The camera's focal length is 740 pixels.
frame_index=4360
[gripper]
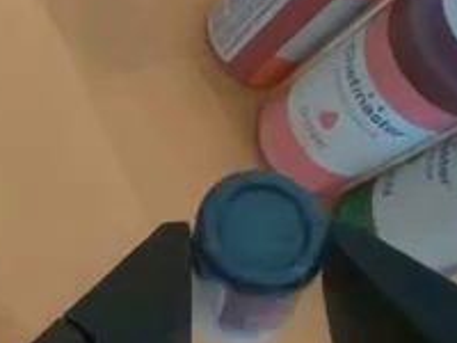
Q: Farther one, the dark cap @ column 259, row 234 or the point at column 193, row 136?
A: the point at column 193, row 136
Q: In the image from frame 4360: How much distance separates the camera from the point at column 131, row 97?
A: 21.5 cm
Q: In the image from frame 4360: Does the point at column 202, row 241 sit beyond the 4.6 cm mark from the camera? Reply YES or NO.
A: YES
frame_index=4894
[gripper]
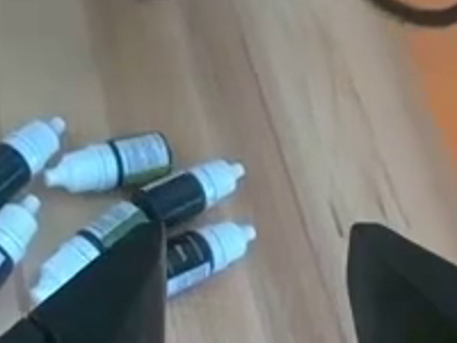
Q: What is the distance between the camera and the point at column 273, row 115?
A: 33.9 cm
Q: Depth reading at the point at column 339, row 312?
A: 30.9 cm
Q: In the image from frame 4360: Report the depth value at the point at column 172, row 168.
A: 21.4 cm
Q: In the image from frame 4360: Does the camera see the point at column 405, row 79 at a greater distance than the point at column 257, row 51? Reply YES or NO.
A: NO
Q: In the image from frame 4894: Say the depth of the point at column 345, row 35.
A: 38.1 cm
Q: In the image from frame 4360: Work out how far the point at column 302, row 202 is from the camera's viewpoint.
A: 10.8 cm
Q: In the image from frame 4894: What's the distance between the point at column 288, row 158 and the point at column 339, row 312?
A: 6.9 cm
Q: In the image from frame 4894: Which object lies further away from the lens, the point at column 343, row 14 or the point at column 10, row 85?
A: the point at column 343, row 14
